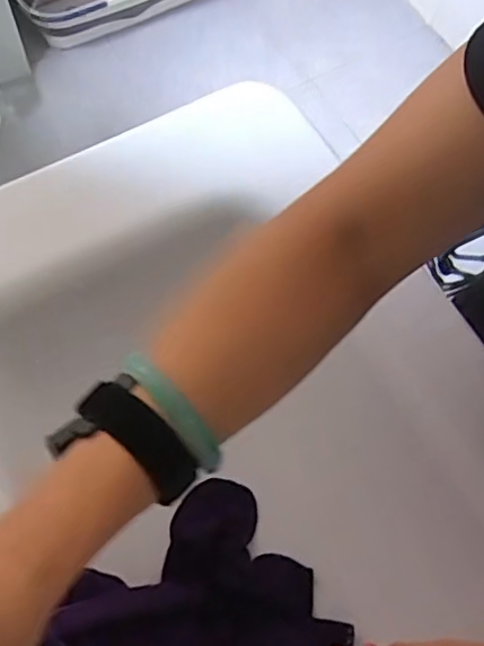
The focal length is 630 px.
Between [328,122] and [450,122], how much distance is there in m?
1.486

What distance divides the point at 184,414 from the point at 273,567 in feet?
0.984

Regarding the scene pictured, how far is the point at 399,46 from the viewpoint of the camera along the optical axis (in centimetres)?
164.6

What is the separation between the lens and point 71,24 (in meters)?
1.555

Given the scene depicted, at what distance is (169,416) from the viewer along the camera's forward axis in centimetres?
30.1

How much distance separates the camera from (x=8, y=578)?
265 mm

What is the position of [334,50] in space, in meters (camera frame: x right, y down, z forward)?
(0.251, -0.736, 1.646)

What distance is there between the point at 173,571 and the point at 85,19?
155.5cm

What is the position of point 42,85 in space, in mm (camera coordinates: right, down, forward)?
(-523, -623, 1573)

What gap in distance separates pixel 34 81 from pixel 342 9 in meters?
0.843

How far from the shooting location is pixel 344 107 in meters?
1.676

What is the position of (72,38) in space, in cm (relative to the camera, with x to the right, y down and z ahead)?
(-44.9, -75.4, 158.5)

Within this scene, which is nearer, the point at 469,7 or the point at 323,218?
the point at 323,218

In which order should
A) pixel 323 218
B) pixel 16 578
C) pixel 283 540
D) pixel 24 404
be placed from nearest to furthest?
pixel 16 578
pixel 323 218
pixel 24 404
pixel 283 540

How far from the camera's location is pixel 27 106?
156.0cm

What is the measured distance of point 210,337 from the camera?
311 mm

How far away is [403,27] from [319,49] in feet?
0.743

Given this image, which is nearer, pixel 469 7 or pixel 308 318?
pixel 308 318

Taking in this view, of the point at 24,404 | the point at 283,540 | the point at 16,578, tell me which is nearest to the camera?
the point at 16,578

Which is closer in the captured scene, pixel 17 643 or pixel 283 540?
pixel 17 643

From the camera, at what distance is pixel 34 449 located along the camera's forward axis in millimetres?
494

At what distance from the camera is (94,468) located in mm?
281

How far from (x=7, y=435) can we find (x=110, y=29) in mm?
1461
